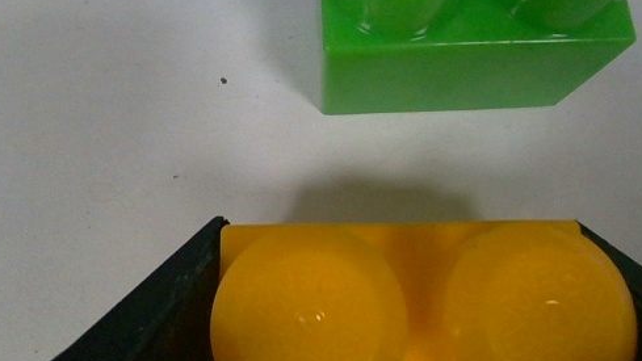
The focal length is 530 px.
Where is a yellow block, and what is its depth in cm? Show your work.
Pixel: (344, 323)
Edges: (211, 328), (634, 322)
Size in pixels = sqrt((634 - 211)^2 + (328 - 322)^2) = 423 px
Real size ≈ 5.6 cm
Depth = focal length * real size / size in pixels = 530 * 5.6 / 423 = 7.0 cm
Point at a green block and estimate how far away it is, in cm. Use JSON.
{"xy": [428, 29], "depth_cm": 9.9}
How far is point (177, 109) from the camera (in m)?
0.134
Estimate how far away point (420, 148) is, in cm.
13.4
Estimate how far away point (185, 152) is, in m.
0.130
